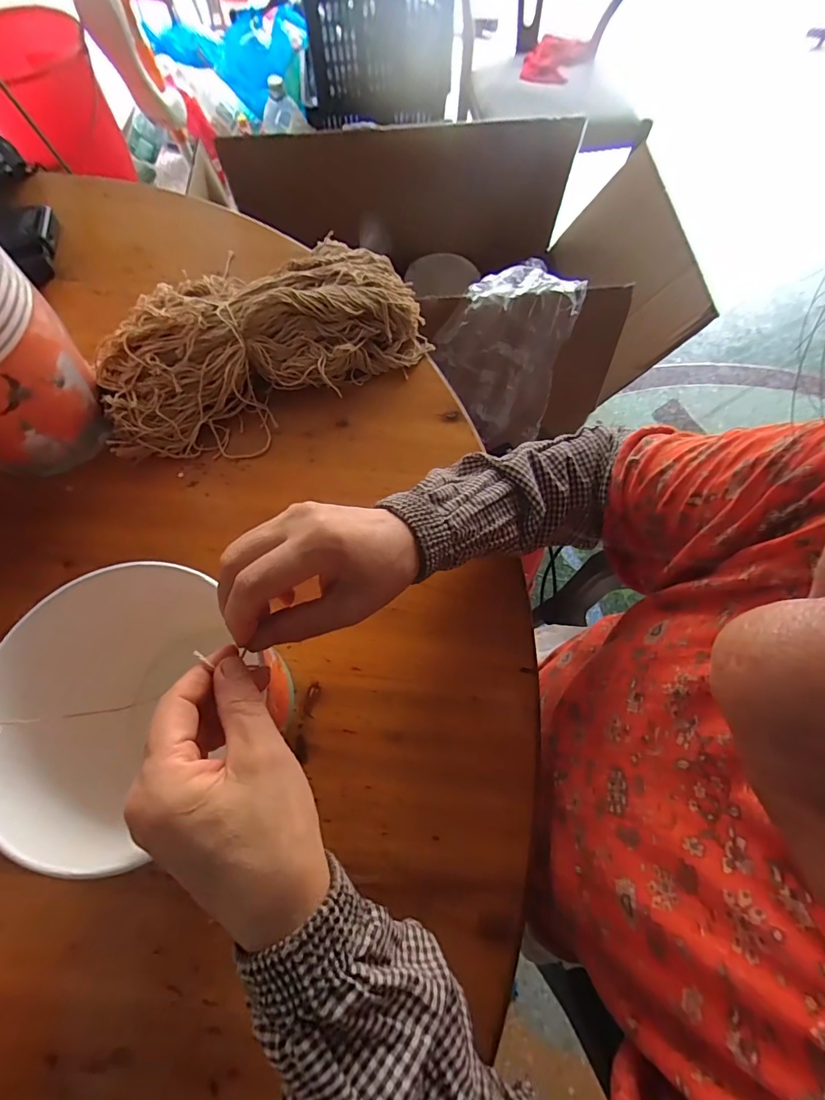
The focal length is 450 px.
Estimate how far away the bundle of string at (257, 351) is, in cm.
48.7
